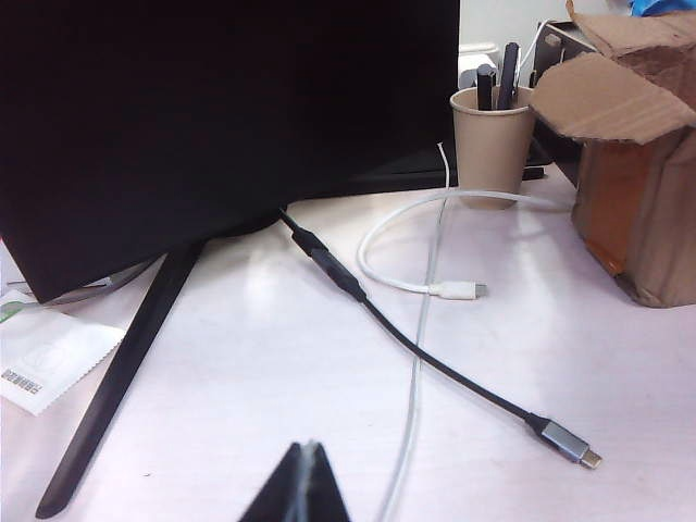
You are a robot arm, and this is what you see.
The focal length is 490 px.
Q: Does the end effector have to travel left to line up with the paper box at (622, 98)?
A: No
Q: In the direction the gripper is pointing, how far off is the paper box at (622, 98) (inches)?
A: 8
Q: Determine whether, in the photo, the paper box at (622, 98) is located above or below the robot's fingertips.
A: Above
